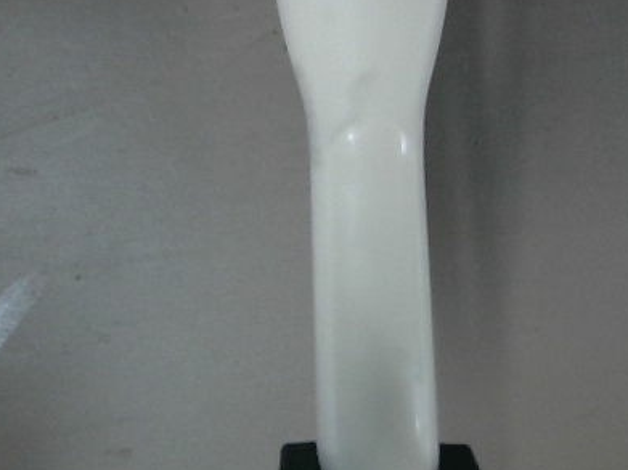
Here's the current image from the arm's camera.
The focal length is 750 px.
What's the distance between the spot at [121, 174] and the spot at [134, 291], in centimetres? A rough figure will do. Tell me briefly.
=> The distance of the spot at [121, 174] from the spot at [134, 291] is about 4 centimetres.
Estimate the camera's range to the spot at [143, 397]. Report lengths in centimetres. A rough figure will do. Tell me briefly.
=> In camera coordinates, the spot at [143, 397] has a depth of 27 centimetres.
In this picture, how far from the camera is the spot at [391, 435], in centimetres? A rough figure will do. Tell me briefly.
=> Seen from the camera, the spot at [391, 435] lies at a depth of 14 centimetres.
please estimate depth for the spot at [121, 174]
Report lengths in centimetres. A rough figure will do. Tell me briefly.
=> Looking through the camera, the spot at [121, 174] is about 26 centimetres away.
